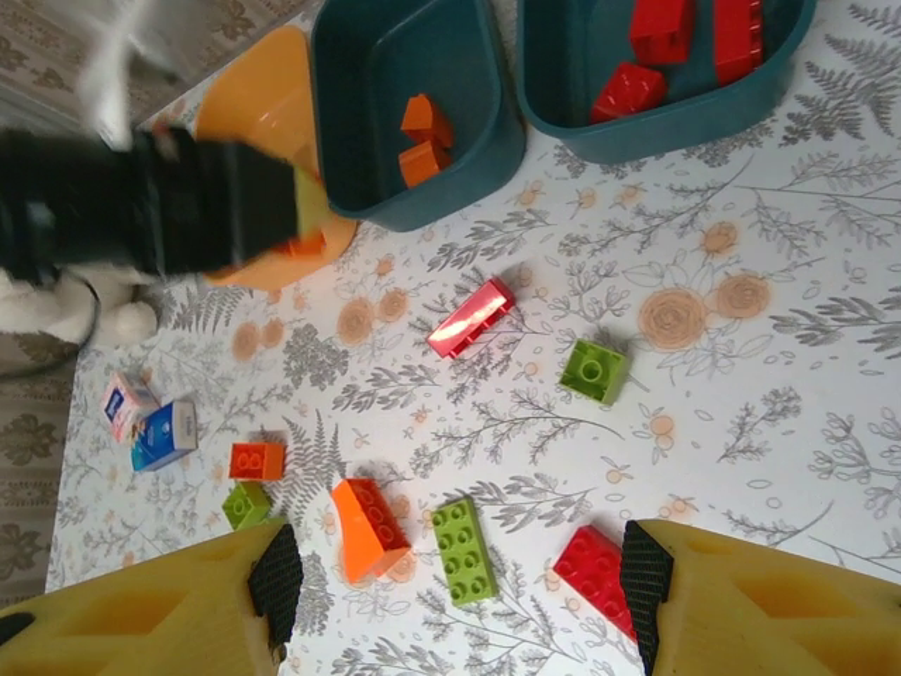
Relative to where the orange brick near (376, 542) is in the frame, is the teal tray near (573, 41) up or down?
up
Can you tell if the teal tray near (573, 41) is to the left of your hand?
no
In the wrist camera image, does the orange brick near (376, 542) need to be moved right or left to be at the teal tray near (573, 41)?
right
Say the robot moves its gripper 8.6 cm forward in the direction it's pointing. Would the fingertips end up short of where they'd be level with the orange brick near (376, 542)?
yes
